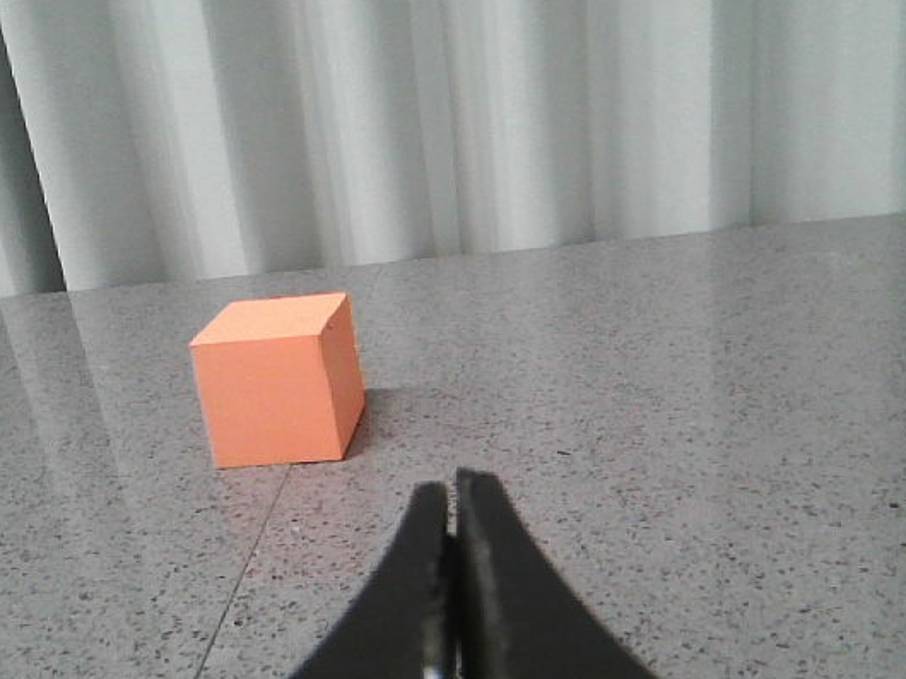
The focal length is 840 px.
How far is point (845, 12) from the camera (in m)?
0.65
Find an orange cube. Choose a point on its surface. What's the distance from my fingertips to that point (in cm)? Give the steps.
Where the fingertips would meet: at (463, 541), depth: about 11.7 cm
Orange cube: at (277, 378), depth: about 37.3 cm
Ahead = object depth - fingertip depth = 37.3 - 11.7 = 25.6 cm
Right of the fingertips: about -7.6 cm
Down from the fingertips: about -0.2 cm
Distance = sqrt(ahead^2 + right^2 + down^2) = sqrt(25.6^2 + (-7.6)^2 + (-0.2)^2) = 26.7 cm
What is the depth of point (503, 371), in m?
0.46
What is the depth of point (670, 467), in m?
0.34
